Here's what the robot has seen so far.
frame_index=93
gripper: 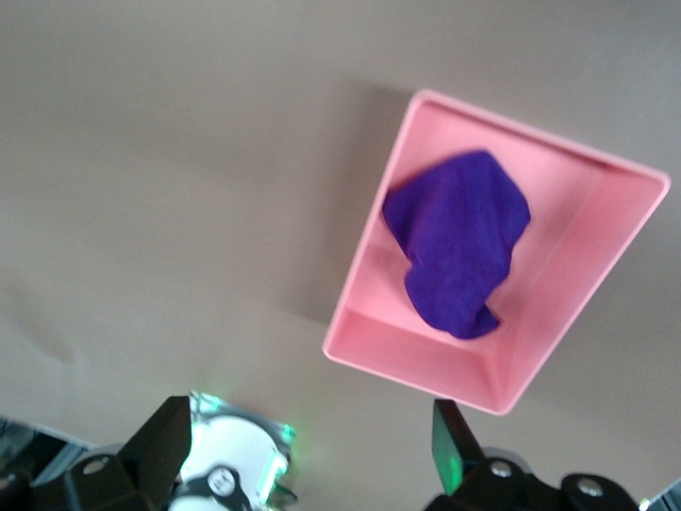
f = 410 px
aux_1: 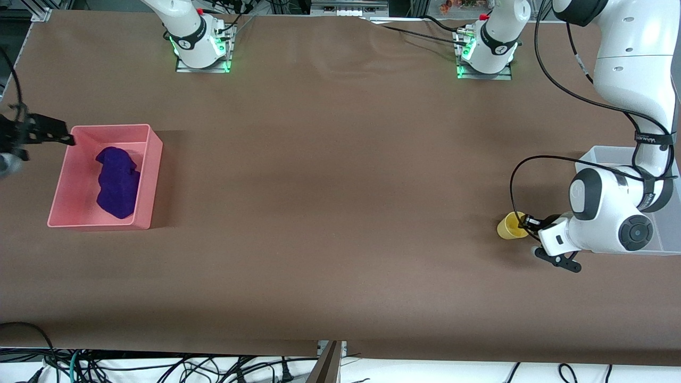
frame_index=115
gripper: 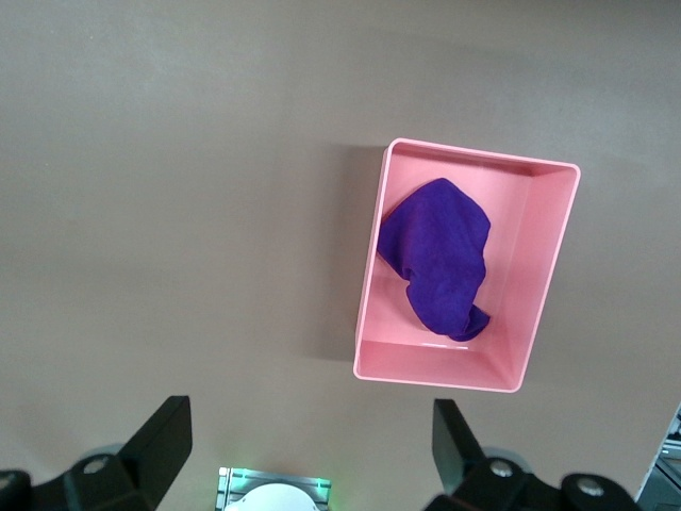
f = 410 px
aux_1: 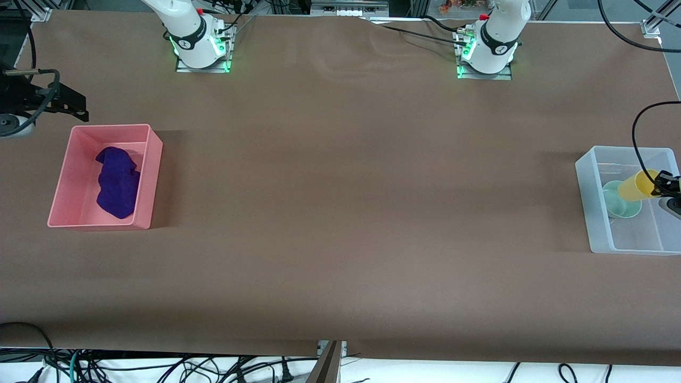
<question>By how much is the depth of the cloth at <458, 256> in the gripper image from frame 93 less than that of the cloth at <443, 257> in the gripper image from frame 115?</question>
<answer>0.101 meters</answer>
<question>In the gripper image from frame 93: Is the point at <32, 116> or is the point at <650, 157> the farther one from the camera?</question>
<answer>the point at <32, 116></answer>
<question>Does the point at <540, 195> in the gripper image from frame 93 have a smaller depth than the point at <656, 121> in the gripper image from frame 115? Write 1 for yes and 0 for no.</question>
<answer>1</answer>
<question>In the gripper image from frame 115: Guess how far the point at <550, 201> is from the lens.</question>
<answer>0.554 meters</answer>
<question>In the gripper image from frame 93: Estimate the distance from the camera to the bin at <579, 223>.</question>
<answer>0.472 meters</answer>
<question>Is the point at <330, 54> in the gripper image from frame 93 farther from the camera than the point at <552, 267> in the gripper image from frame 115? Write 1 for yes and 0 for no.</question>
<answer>0</answer>
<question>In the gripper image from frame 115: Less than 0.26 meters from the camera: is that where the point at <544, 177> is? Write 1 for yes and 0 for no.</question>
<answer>0</answer>
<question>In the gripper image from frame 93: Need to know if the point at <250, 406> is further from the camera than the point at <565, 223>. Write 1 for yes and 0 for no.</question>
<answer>1</answer>
